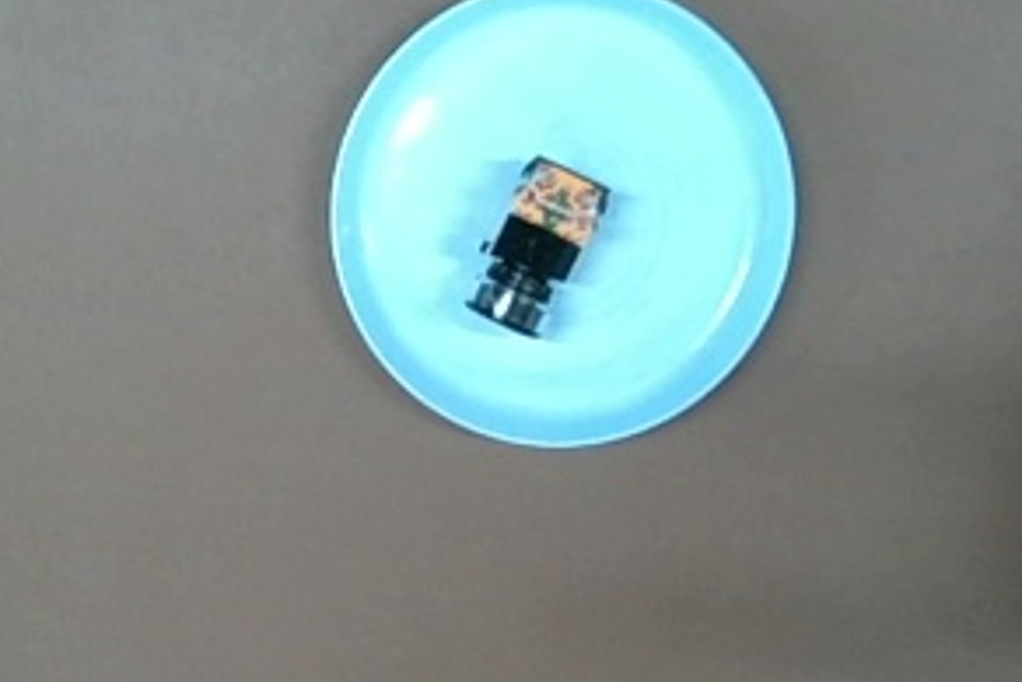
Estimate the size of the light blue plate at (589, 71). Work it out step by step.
Actual span ≈ 18.7 cm
Edges: (397, 379), (731, 45)
Span in the image = √((731 - 397)² + (379 - 45)²) = 472 px
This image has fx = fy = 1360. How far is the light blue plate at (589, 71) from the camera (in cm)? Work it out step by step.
Distance = focal length × actual span / span in the image = 1360 × 18.7 / 472 = 53.9 cm
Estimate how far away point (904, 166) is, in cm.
55.2
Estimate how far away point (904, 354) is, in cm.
56.9
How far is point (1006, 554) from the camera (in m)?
0.585
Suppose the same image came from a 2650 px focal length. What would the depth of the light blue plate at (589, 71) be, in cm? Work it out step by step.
Distance = focal length × actual span / span in the image = 2650 × 18.7 / 472 = 105.0 cm
